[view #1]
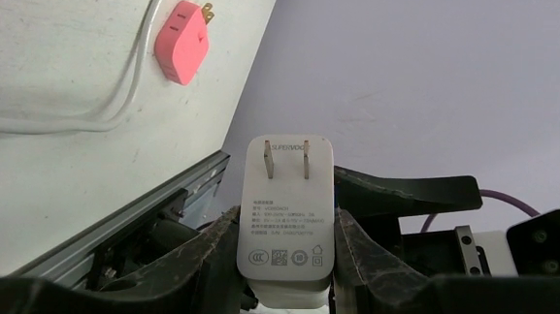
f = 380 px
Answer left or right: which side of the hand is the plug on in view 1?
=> Left.
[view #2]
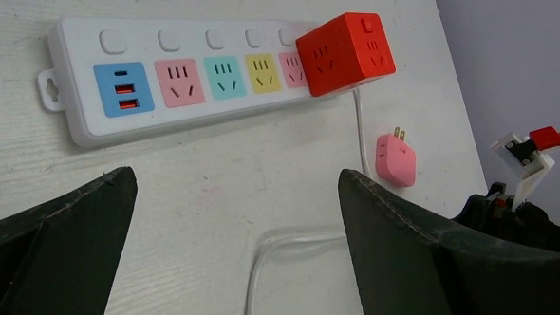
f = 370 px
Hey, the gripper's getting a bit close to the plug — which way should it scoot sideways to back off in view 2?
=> Left.
